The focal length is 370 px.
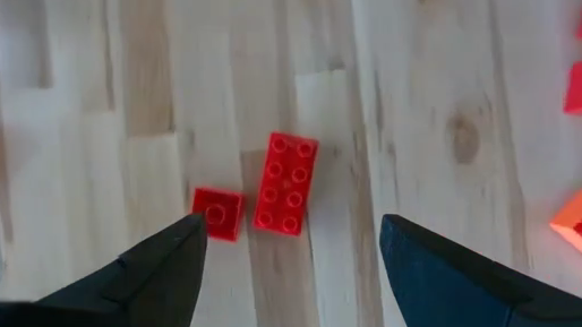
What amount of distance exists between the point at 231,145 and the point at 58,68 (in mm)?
142

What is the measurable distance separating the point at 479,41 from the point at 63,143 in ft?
0.985

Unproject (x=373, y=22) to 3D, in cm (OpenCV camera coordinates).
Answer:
(5.5, -9.6, 25.4)

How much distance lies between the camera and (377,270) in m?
0.253

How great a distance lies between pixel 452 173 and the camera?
0.252 m

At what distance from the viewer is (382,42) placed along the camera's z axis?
254 millimetres

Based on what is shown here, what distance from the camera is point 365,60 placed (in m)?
0.254

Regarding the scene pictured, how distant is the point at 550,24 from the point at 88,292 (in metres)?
0.303

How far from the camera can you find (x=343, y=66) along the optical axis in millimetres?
255

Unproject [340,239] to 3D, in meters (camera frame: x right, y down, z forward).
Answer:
(0.033, 0.052, 0.253)

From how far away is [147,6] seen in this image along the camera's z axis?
258 mm

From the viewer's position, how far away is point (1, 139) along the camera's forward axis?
0.854ft

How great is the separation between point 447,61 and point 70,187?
280mm

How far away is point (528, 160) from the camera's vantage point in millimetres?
251

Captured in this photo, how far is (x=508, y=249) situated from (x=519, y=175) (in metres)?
0.049

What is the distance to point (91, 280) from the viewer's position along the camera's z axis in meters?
0.062

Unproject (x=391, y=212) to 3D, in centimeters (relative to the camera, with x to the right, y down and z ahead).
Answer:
(6.7, 3.3, 25.3)

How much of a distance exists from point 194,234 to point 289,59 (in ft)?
0.627
